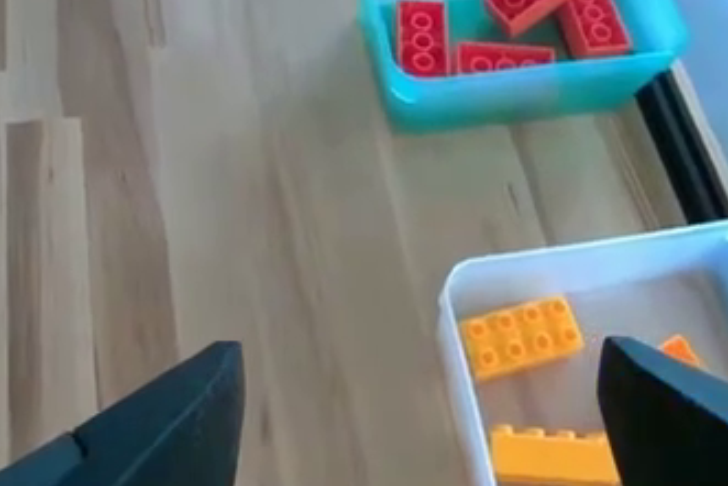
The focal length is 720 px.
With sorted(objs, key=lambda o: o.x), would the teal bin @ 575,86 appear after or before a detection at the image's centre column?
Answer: after
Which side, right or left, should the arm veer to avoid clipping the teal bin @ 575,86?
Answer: left
